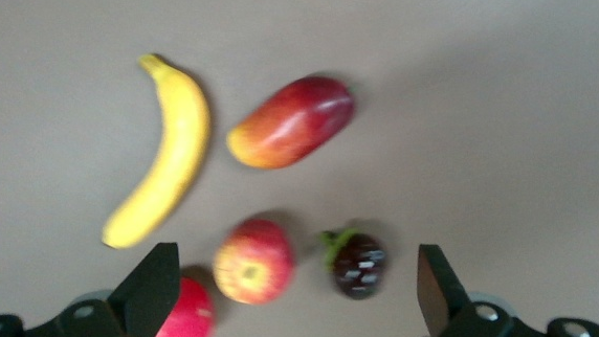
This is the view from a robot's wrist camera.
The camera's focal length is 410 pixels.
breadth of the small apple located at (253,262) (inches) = 2.8
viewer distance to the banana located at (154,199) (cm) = 38.3
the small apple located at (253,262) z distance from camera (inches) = 14.2
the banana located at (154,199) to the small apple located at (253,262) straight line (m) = 0.113
